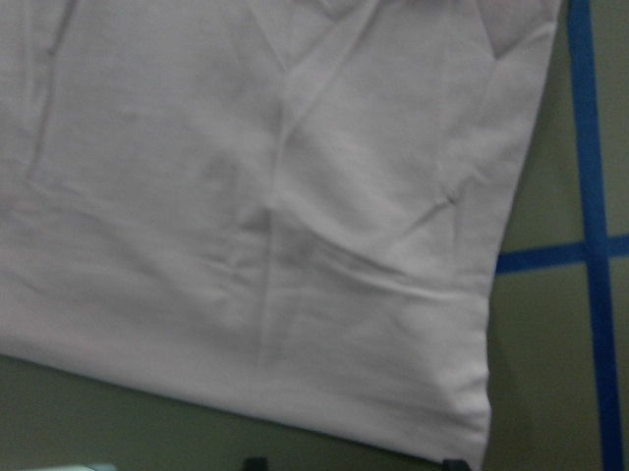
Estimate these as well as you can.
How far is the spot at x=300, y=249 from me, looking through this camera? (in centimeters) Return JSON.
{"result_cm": 21.6}
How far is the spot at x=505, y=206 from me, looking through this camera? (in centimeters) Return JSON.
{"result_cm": 20.5}
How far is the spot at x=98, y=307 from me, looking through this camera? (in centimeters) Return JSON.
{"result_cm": 22.9}
